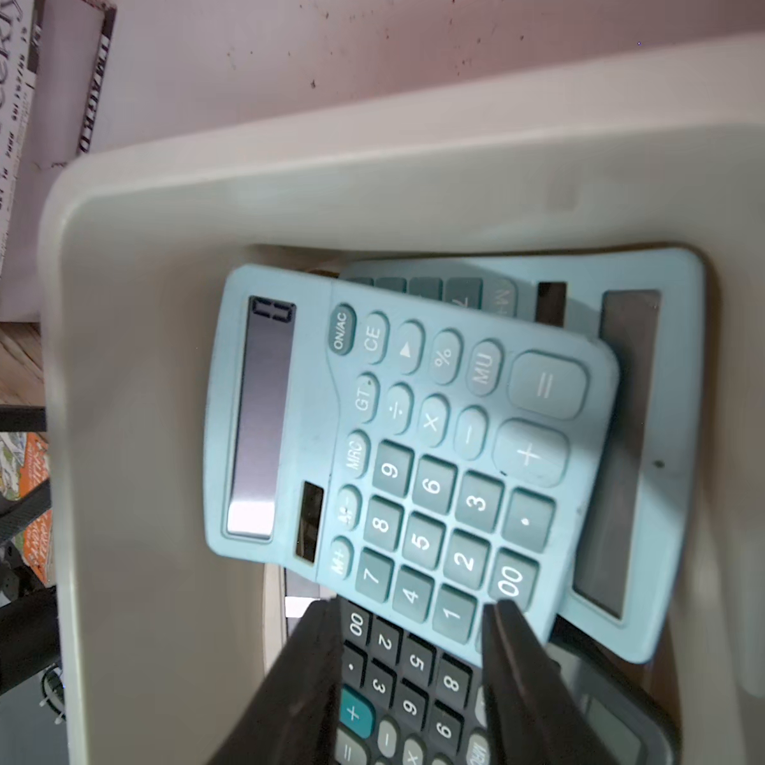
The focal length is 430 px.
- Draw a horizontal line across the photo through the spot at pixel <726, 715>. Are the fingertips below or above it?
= above
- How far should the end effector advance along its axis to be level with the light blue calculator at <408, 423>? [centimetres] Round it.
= 7
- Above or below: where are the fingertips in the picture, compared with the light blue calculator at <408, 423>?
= below
